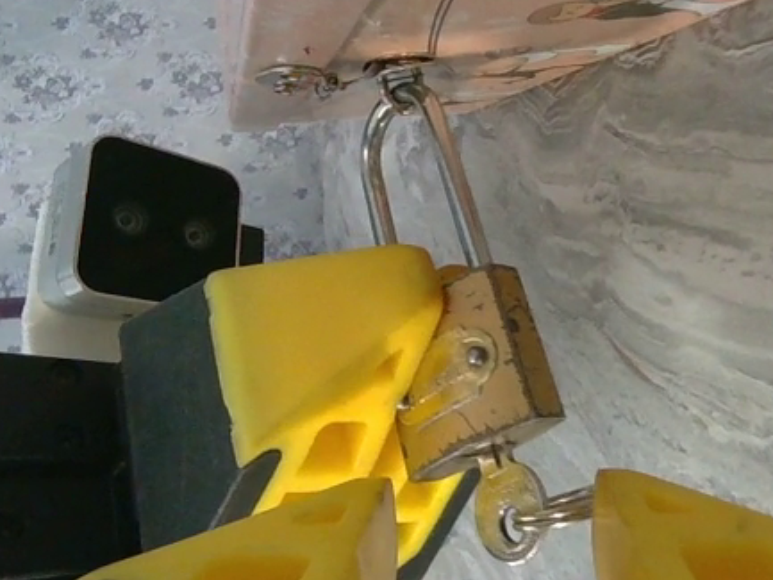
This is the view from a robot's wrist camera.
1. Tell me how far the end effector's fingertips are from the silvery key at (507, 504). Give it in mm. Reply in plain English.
The gap between the jaw tips and the silvery key at (507, 504) is about 11 mm.
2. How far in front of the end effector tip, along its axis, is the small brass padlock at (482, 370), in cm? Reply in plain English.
The approach depth from the fingertips to the small brass padlock at (482, 370) is about 1.8 cm.
